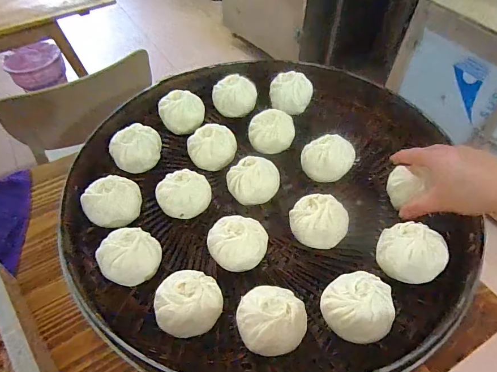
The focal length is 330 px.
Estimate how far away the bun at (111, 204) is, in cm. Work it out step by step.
Endpoints: (80, 201), (142, 201)
True size ~ 7.5 cm
Size in the image = 142 - 80 = 62 px
Depth = focal length * true size / size in the image = 330 * 7.5 / 62 = 39.9 cm
